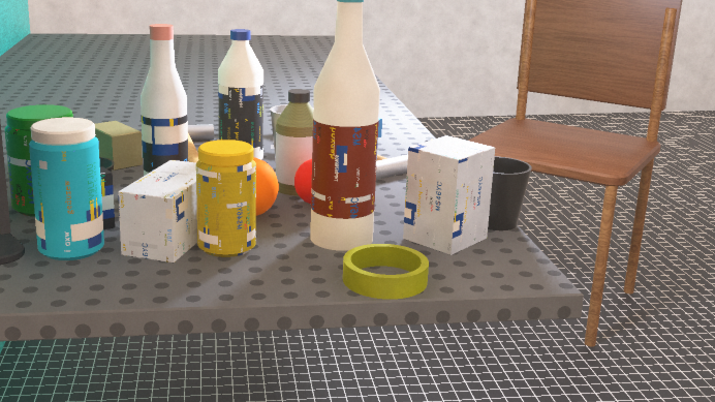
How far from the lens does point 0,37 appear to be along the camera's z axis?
2.072 meters

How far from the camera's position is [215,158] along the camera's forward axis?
92.7 centimetres

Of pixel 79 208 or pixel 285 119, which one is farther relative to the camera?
pixel 285 119

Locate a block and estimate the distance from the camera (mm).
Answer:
(119,144), 1243 mm

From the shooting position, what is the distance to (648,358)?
7.106 feet

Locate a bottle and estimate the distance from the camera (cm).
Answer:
(293,138), 115.0 cm

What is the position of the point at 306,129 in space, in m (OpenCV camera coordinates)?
(-0.069, -0.096, 1.148)

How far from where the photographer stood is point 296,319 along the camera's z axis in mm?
872

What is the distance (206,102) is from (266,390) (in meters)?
0.687

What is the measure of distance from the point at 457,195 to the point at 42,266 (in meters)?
0.468

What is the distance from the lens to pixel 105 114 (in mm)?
1565

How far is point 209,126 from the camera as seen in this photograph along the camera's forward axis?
1.413 m

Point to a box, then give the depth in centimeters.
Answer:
[447,193], 98.2 centimeters

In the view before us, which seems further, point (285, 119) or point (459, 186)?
point (285, 119)

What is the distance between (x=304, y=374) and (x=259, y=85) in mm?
938

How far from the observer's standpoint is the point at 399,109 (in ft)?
5.544

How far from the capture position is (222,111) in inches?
50.74

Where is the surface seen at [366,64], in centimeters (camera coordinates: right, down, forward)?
(1.0, -15.3, 95.1)

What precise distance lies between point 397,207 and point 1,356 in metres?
1.319
